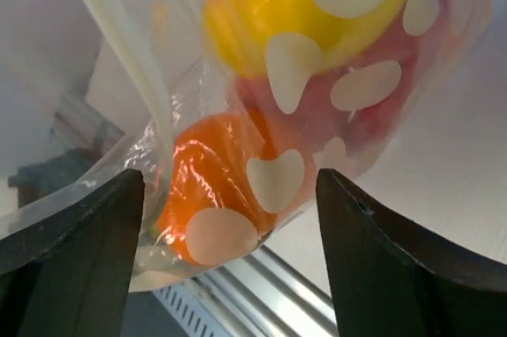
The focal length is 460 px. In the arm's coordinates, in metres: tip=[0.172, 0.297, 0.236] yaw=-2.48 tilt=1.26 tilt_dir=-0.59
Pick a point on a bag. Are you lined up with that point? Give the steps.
Bag: pixel (299, 6)
Spot straight below the gripper: (233, 177)
Offset right in the image ~ 0.024 m
Offset up in the image ~ 0.056 m
Image right, in the arm's axes = (cos(yaw), sin(yaw)) = (cos(-2.48), sin(-2.48)) = (-0.789, -0.614)
Image up, in the arm's axes = (-sin(yaw), cos(yaw)) = (0.614, -0.789)
Move = offset right * image right + offset up * image up = 0.024 * (-0.789, -0.614) + 0.056 * (0.614, -0.789) = (0.015, -0.059) m
New position = tip + move = (0.172, 0.297) + (0.015, -0.059) = (0.187, 0.238) m
Length of the move = sqrt(0.015**2 + (-0.059)**2) = 0.061 m
Lined up (within 0.02 m)? 0.061 >= 0.02, so no
